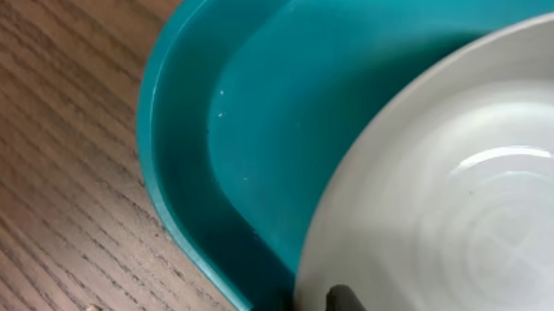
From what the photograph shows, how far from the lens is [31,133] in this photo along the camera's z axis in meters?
0.144

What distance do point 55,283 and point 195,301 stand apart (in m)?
0.044

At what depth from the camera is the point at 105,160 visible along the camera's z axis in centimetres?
14.3

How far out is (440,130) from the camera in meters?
0.108

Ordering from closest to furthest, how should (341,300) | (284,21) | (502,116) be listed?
(341,300)
(502,116)
(284,21)

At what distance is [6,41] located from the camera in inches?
5.56

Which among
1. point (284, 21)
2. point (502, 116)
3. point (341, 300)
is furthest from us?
point (284, 21)

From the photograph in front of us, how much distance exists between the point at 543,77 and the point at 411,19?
0.042m

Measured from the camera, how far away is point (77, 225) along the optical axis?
14.5 cm

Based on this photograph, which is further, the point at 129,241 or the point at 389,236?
the point at 129,241

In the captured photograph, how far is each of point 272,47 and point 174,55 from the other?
0.094ft

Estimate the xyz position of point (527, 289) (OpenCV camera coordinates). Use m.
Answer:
(0.066, 0.035, 0.117)

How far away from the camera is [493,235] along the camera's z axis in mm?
116

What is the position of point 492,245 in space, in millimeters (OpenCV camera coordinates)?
(56, 23, 117)

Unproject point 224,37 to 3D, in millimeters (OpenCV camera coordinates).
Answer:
(-14, -32, 126)

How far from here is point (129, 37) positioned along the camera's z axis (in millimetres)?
138

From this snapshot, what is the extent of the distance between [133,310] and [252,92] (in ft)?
0.253

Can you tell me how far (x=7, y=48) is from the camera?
14.1 cm

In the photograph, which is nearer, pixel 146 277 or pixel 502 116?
pixel 502 116

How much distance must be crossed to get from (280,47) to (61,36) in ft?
0.216

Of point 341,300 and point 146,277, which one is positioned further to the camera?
point 146,277

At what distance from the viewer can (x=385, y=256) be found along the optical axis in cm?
11.5

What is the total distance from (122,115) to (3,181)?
0.043 meters
